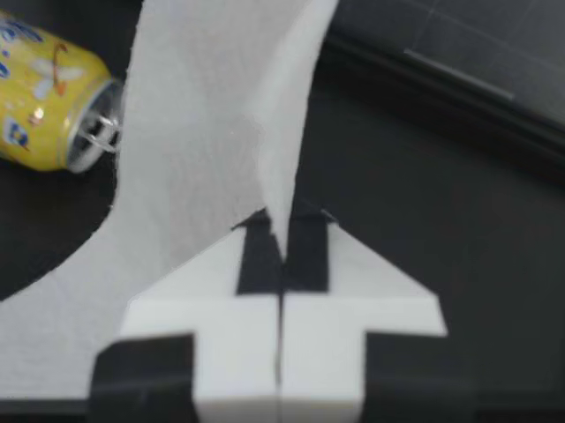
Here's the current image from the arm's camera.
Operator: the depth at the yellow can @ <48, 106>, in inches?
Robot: 10.7
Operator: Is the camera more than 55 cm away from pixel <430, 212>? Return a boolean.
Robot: False
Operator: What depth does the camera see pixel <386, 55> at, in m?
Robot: 0.425
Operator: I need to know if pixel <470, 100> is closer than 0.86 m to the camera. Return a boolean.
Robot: True
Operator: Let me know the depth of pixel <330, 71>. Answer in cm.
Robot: 40.8
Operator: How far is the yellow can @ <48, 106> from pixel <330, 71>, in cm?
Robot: 20.9
